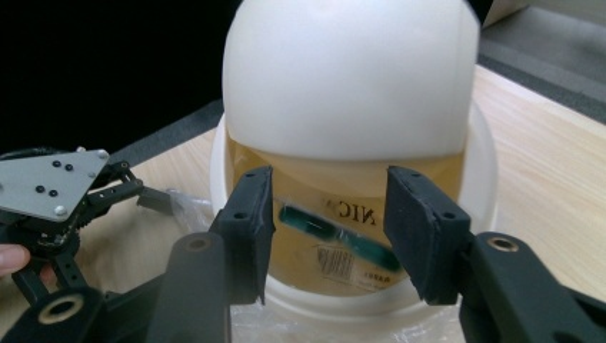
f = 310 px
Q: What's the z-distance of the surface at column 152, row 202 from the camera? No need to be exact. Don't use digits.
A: Thirty centimetres
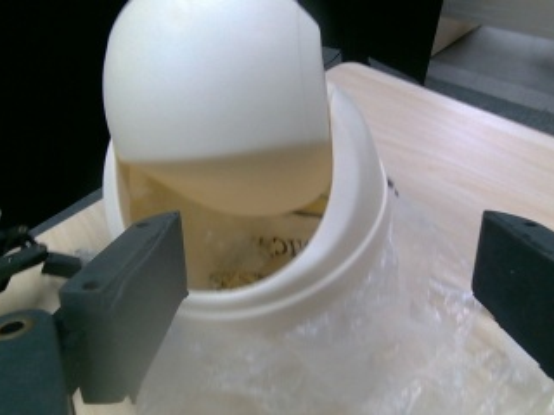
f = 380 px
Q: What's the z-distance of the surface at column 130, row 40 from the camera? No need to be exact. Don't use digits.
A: Fourteen centimetres
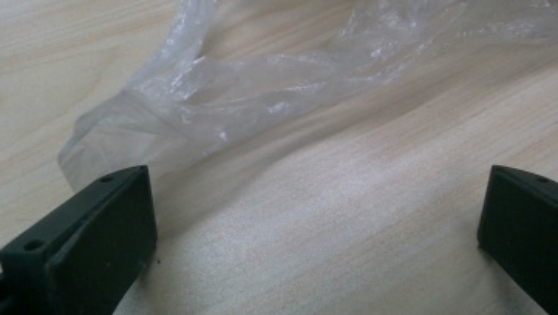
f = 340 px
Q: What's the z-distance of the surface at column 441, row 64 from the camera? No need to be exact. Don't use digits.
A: Thirteen centimetres
